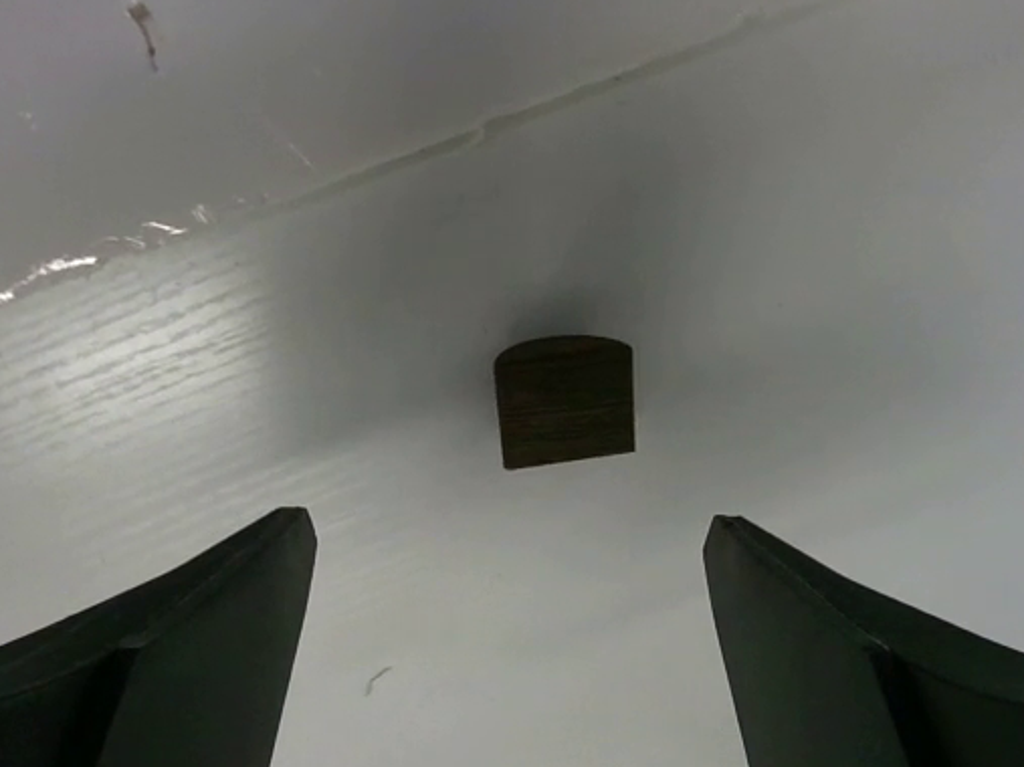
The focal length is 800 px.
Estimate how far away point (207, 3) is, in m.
0.17
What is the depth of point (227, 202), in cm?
18.4
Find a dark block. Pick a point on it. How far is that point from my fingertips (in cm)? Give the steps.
Where the fingertips would meet: pixel (500, 545), depth ≈ 14.9 cm
Dark block: pixel (566, 390), depth ≈ 20.2 cm
Ahead = object depth − fingertip depth = 20.2 − 14.9 = 5.3 cm
Right of the fingertips ≈ 1.6 cm
Down from the fingertips ≈ -3.2 cm
Total distance = √(ahead² + right² + down²) = √(5.3² + 1.6² + (-3.2)²) = 6.4 cm
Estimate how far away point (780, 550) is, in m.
0.13
